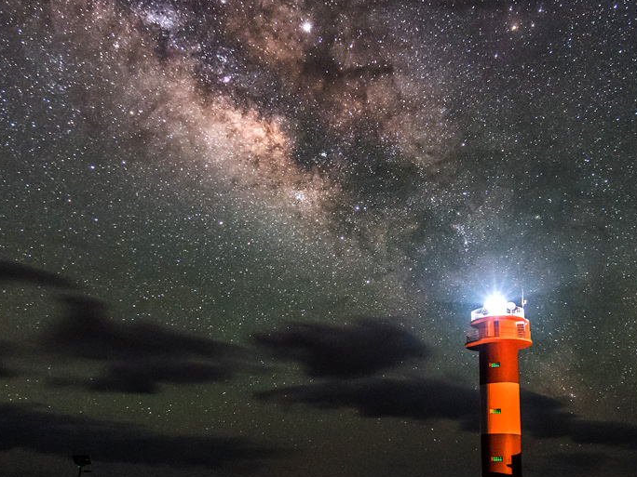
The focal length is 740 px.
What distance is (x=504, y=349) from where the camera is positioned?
49.9m

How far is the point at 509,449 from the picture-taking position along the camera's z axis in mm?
47461

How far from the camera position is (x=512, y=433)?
157 feet

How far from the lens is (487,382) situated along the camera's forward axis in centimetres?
4964

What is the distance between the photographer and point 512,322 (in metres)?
50.2

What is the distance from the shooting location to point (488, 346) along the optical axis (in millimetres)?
50455
